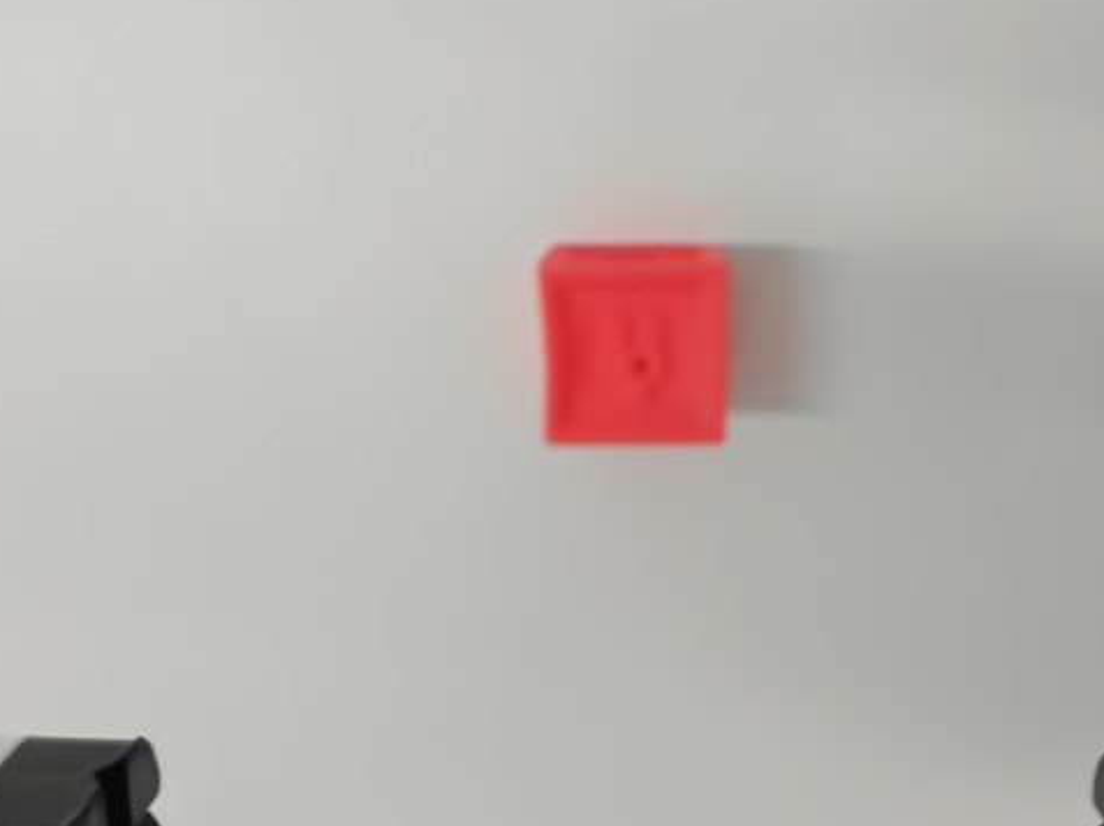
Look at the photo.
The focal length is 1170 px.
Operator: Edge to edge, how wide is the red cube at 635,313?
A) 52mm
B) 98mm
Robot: A)
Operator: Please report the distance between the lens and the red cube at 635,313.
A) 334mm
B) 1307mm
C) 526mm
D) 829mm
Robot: A)
